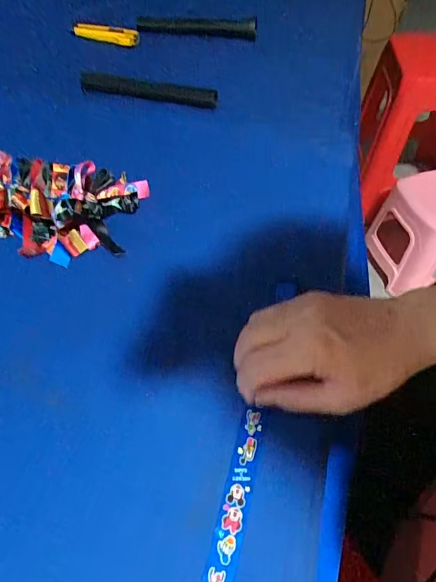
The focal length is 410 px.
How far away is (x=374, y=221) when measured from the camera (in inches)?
51.04

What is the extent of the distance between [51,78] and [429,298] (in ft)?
2.070

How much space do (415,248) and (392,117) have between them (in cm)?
44.1

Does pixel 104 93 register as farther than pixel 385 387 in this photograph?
Yes

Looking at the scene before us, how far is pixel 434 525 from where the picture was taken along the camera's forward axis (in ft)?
1.100

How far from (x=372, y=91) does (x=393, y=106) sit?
4.59 inches

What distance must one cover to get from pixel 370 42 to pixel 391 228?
25.37 inches

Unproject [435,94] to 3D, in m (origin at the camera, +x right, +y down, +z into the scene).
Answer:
(0.608, -0.549, 1.139)

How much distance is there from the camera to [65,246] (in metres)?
0.425

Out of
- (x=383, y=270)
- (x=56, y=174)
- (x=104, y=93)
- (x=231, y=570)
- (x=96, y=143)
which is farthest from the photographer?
(x=383, y=270)

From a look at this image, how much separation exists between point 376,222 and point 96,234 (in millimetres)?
1071

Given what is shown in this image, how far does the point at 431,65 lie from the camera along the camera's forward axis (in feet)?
3.364

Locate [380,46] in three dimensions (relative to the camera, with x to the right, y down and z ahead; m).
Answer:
(0.550, -0.828, 1.380)

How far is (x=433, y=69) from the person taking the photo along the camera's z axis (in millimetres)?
1041

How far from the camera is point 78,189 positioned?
0.453m

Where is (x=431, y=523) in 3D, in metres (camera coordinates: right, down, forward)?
(0.177, 0.192, 0.337)

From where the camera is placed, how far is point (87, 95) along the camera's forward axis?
64.3 cm

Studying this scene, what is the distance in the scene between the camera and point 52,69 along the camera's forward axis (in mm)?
623

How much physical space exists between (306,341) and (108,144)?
578mm

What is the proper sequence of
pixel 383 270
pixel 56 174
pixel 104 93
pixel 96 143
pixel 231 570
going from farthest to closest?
pixel 383 270 > pixel 96 143 > pixel 104 93 > pixel 56 174 > pixel 231 570

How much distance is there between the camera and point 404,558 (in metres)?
0.334

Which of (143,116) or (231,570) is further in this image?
(143,116)

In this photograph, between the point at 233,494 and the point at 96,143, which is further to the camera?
the point at 96,143
